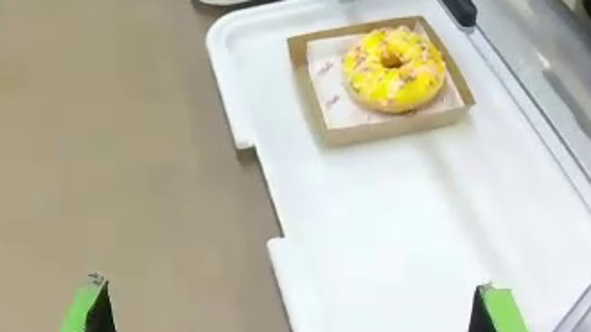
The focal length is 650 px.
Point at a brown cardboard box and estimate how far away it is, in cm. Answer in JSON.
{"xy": [394, 126], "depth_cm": 55.8}
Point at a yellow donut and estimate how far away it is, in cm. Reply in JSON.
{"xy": [394, 69], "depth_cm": 57.5}
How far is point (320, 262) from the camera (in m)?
0.48
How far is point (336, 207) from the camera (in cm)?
51.6
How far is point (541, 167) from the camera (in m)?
0.53
